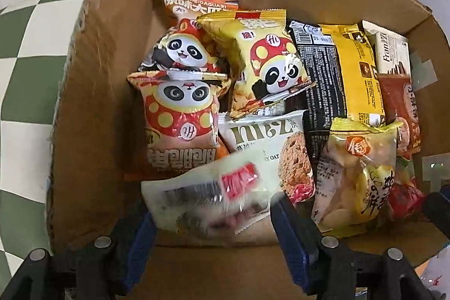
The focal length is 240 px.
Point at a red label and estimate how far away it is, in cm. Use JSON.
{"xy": [241, 181], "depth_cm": 10.0}
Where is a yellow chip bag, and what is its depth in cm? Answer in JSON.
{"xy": [269, 72], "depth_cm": 16.5}
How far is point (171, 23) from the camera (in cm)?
19.5
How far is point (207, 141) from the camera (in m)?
0.16
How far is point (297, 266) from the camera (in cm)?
7.2
